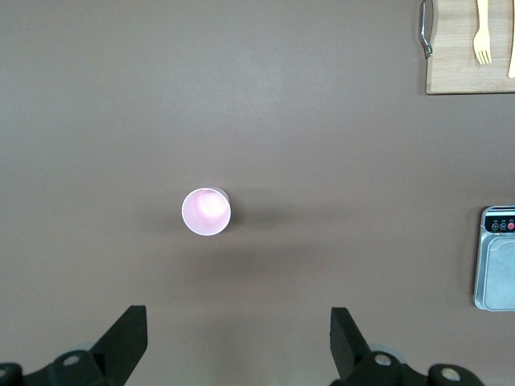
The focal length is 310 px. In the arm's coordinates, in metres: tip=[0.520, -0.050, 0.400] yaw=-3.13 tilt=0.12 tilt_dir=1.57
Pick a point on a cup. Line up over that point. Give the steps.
Cup: at (205, 211)
Spot straight below the gripper: (254, 185)
Error right in the image ≈ -0.087 m
Error up in the image ≈ -0.042 m
Image right, in the arm's axes = (cos(yaw), sin(yaw)) = (cos(-3.13), sin(-3.13)) = (-1.000, -0.012)
Image up, in the arm's axes = (-sin(yaw), cos(yaw)) = (0.012, -1.000)
Move = error right * image right + error up * image up = -0.087 * (-1.000, -0.012) + (-0.042) * (0.012, -1.000) = (0.086, 0.043) m
Goal = tip + move = (0.520, -0.050) + (0.086, 0.043) = (0.606, -0.007) m
Length of the move = sqrt(0.086^2 + 0.043^2) = 0.096 m
Lined up before moving (within 0.02 m)? 0.096 >= 0.02, so no
